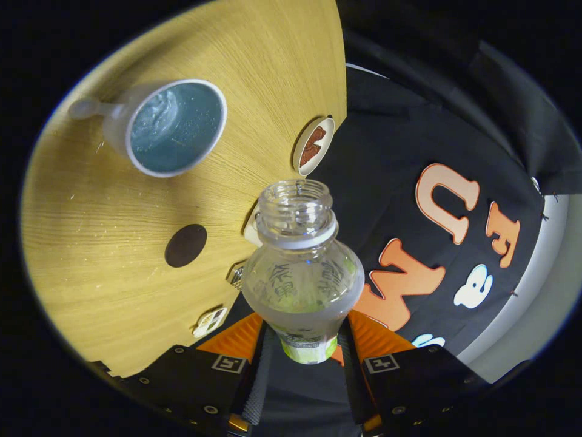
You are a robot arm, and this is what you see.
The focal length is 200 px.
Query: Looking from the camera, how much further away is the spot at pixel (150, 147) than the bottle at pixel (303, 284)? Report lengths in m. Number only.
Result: 0.057
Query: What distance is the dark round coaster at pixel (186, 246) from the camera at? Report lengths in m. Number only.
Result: 0.349
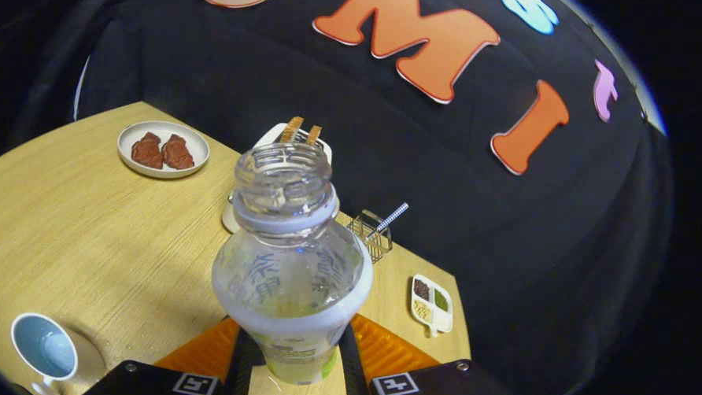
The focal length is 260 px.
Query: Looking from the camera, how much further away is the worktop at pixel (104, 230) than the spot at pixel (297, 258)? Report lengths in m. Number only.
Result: 0.149
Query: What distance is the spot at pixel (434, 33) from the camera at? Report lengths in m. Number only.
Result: 0.425
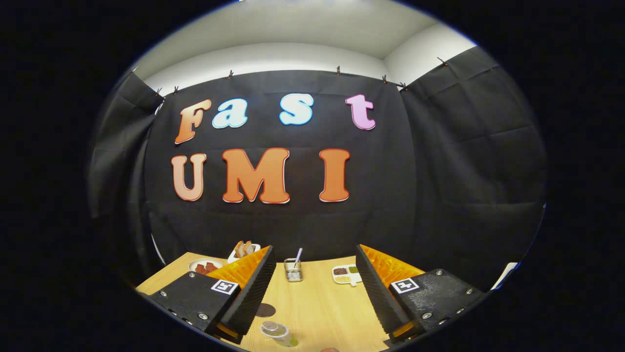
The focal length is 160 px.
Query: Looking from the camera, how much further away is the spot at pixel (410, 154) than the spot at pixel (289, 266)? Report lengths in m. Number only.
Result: 0.268
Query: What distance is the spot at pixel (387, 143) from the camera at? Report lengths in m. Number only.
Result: 0.844
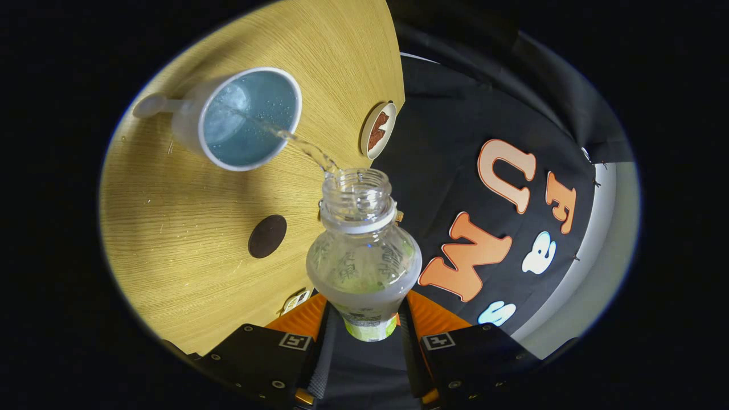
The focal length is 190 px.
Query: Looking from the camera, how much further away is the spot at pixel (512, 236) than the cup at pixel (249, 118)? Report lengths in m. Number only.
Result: 0.476
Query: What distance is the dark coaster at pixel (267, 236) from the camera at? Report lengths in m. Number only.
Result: 0.326
